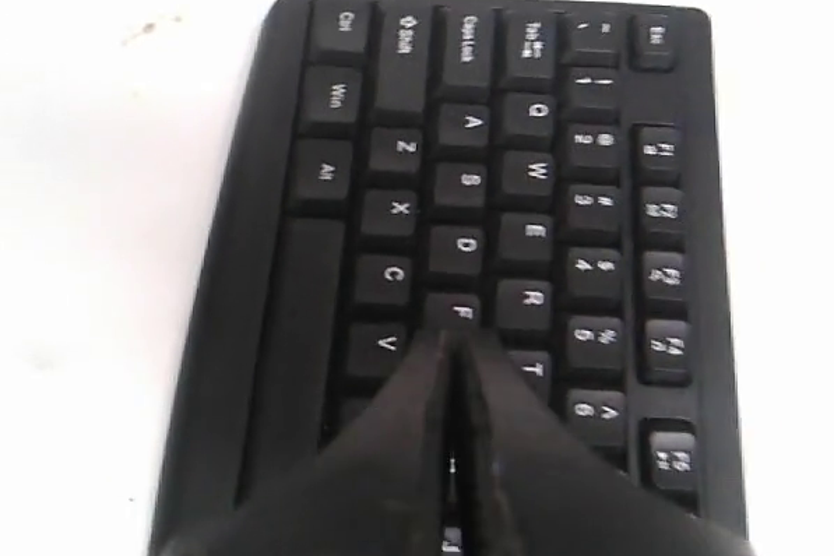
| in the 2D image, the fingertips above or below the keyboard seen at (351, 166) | below |
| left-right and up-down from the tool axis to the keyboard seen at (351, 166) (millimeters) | left by 27 and up by 21 |
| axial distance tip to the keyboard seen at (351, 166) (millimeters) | 86 |
